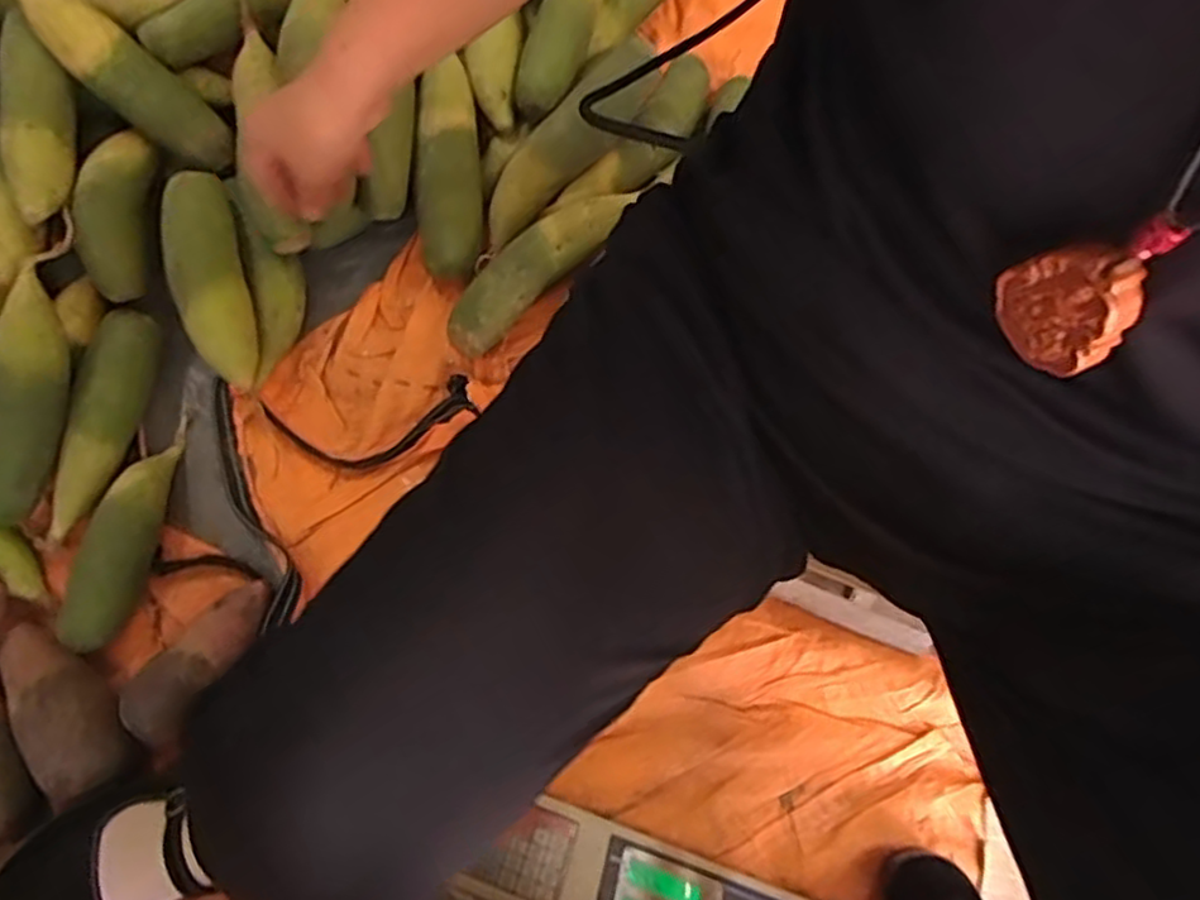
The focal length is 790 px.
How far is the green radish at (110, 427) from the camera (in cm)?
68.8
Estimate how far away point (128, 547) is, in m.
0.655
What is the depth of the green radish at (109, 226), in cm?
70.5
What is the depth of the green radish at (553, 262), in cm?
72.2
